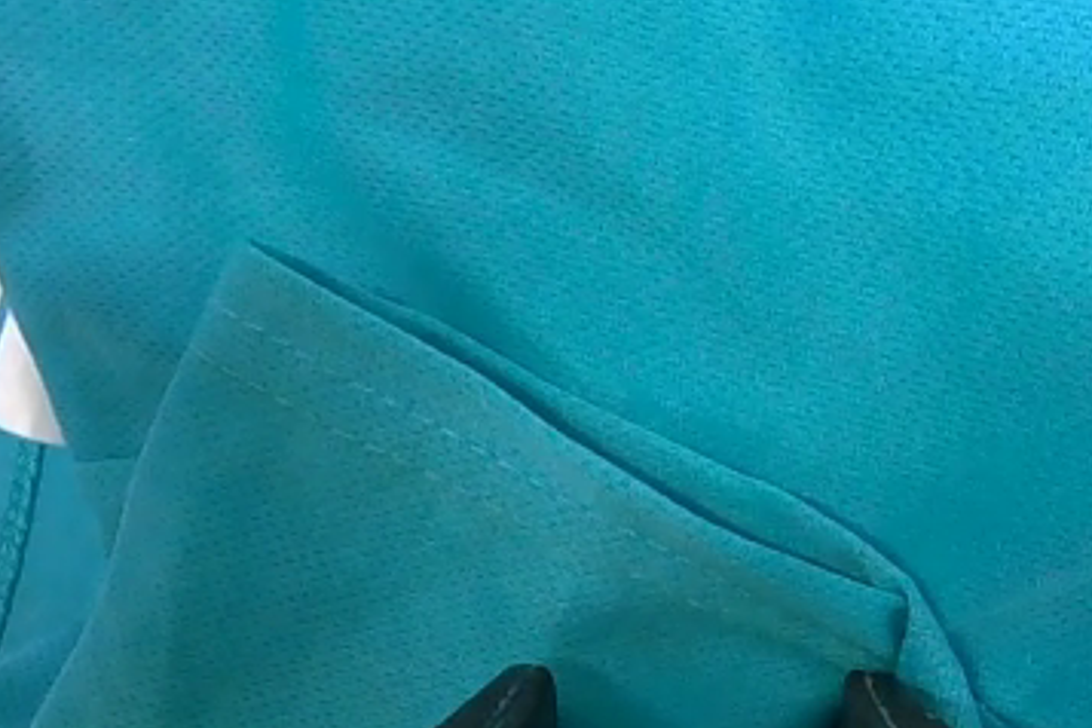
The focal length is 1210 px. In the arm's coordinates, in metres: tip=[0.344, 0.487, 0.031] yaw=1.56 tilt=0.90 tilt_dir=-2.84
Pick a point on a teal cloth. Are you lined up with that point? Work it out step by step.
Teal cloth: at (949, 194)
Spot straight below the gripper: (673, 676)
Gap right in the image ≈ 0.033 m
Gap up in the image ≈ 0.056 m
Image right, in the arm's axes = (cos(yaw), sin(yaw)) = (cos(1.56), sin(1.56)) = (0.011, 1.000)
Image up, in the arm's axes = (-sin(yaw), cos(yaw)) = (-1.000, 0.011)
Move = gap right × image right + gap up × image up = 0.033 × (0.011, 1.000) + 0.056 × (-1.000, 0.011) = (-0.056, 0.034) m
Target = tip + move = (0.344, 0.487) + (-0.056, 0.034) = (0.288, 0.521) m
Length of the move = √((-0.056)² + 0.034²) = 0.066 m
Lined up (within 0.02 m)? 0.066 ≥ 0.02, so no
